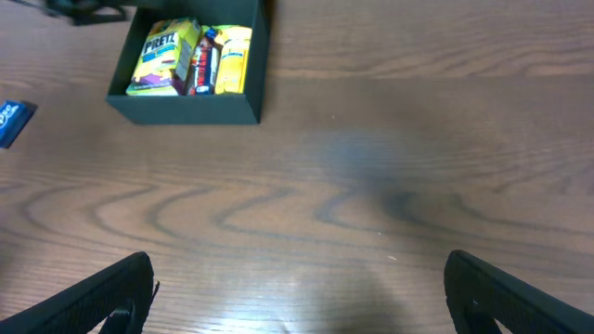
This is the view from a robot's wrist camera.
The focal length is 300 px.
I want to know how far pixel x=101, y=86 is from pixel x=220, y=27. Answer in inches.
They're about 9.1 inches apart.

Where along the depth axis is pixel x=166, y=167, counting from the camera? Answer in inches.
17.4 inches or so.

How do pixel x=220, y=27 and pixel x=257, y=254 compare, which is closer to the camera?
That would be pixel x=257, y=254.

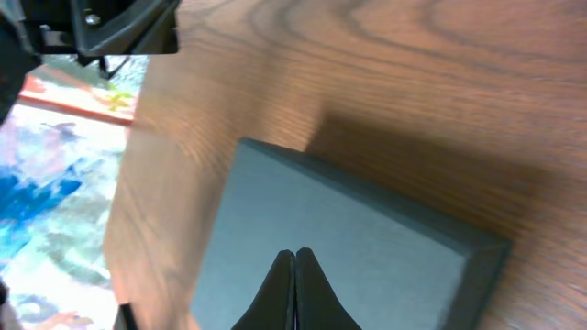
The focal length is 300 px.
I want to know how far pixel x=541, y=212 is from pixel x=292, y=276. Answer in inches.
They're about 7.0 inches apart.

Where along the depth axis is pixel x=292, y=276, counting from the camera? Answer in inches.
2.9 inches or so.

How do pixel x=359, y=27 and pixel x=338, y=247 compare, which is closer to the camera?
That would be pixel x=338, y=247.

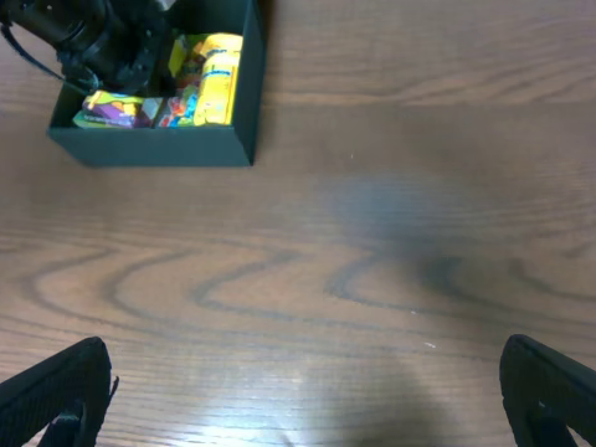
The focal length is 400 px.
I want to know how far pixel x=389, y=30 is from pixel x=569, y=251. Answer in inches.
They're about 13.0 inches apart.

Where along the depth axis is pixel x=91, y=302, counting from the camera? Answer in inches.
16.3 inches or so.

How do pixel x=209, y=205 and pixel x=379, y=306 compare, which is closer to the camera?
That would be pixel x=379, y=306.

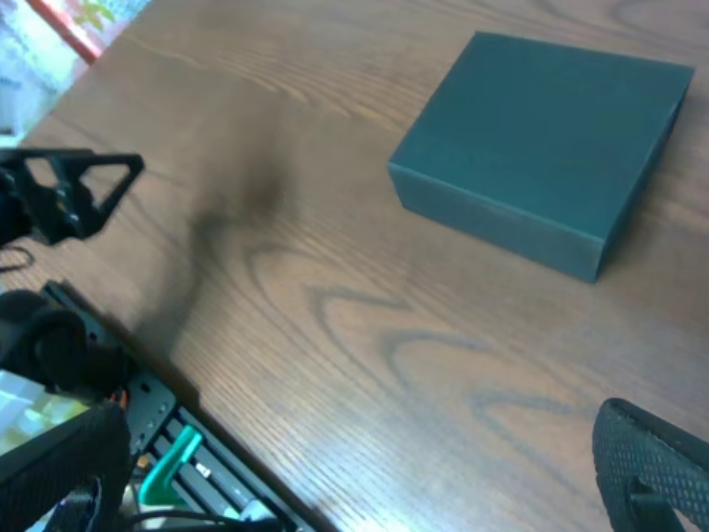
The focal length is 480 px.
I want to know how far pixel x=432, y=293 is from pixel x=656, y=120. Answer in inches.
They're about 9.4 inches apart.

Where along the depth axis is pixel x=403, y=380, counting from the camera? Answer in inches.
17.4 inches or so.

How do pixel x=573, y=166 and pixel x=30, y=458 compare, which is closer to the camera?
That would be pixel x=30, y=458.

